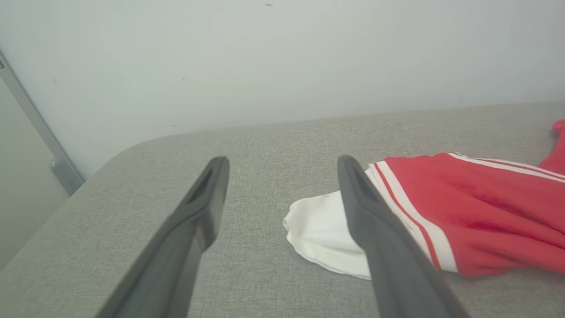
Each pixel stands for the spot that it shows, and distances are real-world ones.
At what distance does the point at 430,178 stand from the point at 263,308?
0.180m

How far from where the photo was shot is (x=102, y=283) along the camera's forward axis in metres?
0.249

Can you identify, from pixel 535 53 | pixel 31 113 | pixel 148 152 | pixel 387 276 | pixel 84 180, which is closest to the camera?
pixel 387 276

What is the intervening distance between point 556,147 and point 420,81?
0.314 meters

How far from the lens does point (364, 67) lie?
538 millimetres

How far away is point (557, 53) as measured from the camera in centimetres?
48.5

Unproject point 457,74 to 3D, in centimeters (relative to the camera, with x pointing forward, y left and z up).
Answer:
(52.8, -35.2, 17.0)

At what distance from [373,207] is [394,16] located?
517mm

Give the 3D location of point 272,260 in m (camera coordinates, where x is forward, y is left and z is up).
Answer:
(0.234, 0.008, -0.085)

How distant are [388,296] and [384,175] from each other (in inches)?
8.64

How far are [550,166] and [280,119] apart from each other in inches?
18.47

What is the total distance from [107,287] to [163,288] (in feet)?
0.773

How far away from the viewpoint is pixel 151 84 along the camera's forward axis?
0.607m

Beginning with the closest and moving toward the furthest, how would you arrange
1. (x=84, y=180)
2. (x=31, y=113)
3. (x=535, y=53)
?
(x=535, y=53), (x=31, y=113), (x=84, y=180)

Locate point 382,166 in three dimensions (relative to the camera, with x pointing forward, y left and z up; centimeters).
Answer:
(28.0, -10.2, -0.7)

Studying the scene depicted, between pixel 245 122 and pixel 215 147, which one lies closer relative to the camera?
pixel 215 147

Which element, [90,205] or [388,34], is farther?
[388,34]

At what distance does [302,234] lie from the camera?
0.244 metres

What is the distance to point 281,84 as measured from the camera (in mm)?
576

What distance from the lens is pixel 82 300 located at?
239 mm

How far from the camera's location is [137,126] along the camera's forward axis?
2.227 feet

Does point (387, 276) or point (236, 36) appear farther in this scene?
point (236, 36)

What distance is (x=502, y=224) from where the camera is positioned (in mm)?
196
